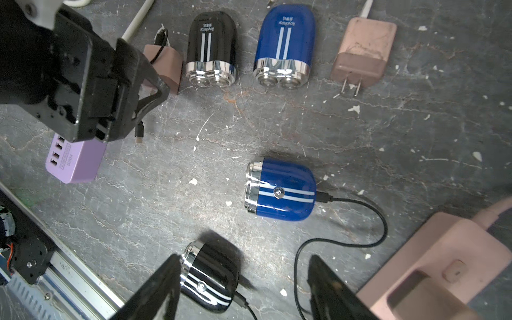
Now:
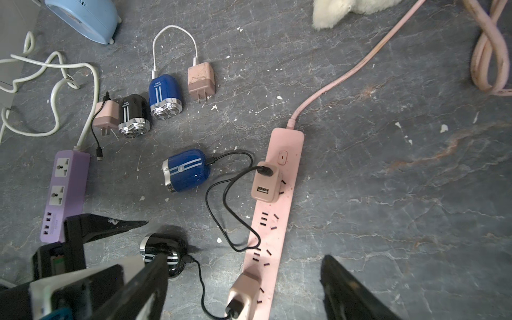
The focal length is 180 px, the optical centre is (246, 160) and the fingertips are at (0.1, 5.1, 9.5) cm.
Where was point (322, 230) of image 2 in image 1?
out of view
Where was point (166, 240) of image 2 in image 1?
[220, 266]
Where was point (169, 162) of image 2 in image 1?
[263, 172]
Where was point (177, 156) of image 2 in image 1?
[276, 168]
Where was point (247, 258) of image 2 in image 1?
out of view
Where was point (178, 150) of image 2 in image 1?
[268, 145]
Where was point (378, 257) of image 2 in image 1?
out of view
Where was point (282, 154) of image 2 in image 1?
[459, 269]
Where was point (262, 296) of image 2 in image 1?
out of view
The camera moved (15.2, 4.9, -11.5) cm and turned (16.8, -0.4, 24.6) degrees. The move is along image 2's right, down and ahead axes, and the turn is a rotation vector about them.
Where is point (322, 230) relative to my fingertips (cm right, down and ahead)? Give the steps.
Same point in image 1: out of view, so can't triangulate
Depth by eye ≈ 23.9 cm
Right of the camera ≈ 10.1 cm
Down from the camera ≈ 8.7 cm
Offset = (right, down, depth) - fingertips = (10.1, 8.7, 23.9) - (0.1, 5.1, 9.5) = (10.0, 3.6, 14.4) cm
Is that point where the fingertips would close? no
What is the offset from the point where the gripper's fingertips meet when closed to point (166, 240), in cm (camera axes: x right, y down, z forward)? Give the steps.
Same point in image 1: (220, 266)
Lens distortion: small
Without the rotation = (220, 266) rotated by (-16.8, 0.4, -24.6) degrees = (287, 355)
Shift in x = 287 - 166 = 121 px
Pixels from centre = 287 - 246 = 41 px
Depth = (focal length * move right - pixels from centre * move ahead) / shift = (180 * 15.2 - 41 * (-11.5)) / 121 = (2736 - (-471.5)) / 121 = 3207.5 / 121 = 26.5 cm
Right of the camera ≈ -11.9 cm
Down from the camera ≈ 11.0 cm
Offset = (right, down, depth) - fingertips = (-11.9, 11.0, 26.5) - (0.1, 5.1, 9.5) = (-12.0, 5.9, 17.0) cm
Is that point where the fingertips would close? no
